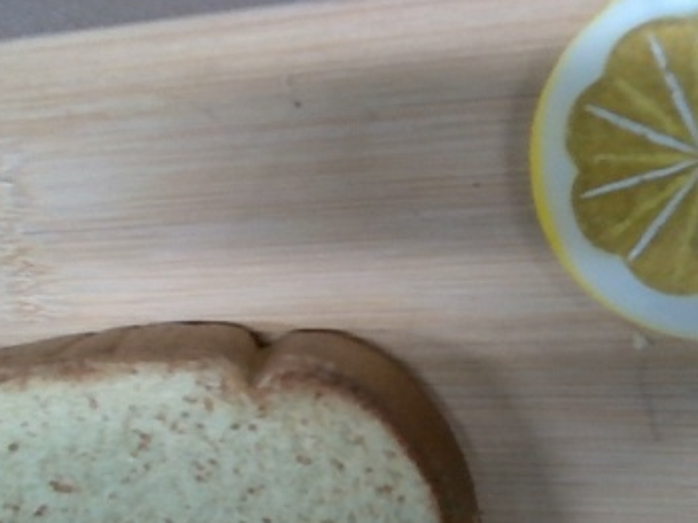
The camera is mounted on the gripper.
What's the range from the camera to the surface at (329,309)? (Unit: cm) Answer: Approx. 14.9 cm.
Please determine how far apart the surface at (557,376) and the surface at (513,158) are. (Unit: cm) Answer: Approx. 4.0 cm.
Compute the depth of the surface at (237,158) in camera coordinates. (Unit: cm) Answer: Approx. 14.6 cm.
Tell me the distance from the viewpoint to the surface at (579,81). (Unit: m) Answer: Approx. 0.121 m.
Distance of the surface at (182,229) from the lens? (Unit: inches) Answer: Approx. 6.1 in.
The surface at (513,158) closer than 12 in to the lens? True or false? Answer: True.
